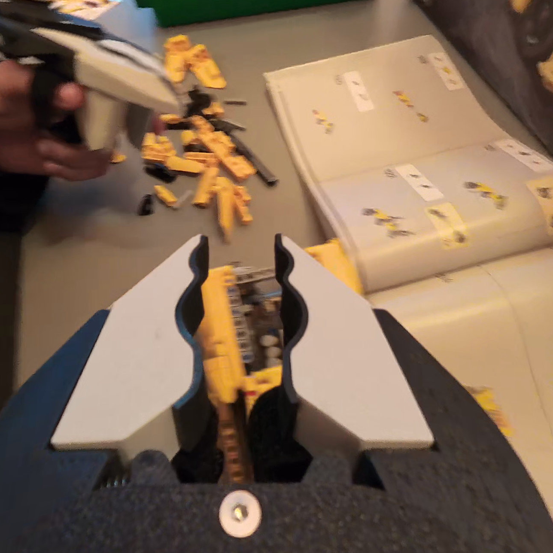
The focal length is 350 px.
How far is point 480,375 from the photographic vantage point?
0.260 m

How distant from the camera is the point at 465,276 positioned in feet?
0.920

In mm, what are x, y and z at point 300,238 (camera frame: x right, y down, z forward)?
(19, -34, 313)

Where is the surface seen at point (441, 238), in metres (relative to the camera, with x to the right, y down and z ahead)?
(0.124, -0.029, 0.276)

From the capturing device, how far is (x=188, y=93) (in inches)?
14.23

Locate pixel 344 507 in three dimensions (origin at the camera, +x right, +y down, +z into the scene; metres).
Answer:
(0.009, 0.033, 0.051)

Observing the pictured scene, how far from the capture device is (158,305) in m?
0.093

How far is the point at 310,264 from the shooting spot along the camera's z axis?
115mm

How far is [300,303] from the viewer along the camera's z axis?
0.324 feet

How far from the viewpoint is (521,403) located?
0.262 metres

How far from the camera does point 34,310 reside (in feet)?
0.922

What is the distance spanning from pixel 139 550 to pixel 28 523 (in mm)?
19

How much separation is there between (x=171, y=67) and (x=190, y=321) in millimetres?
380

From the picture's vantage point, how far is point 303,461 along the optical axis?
0.201 meters
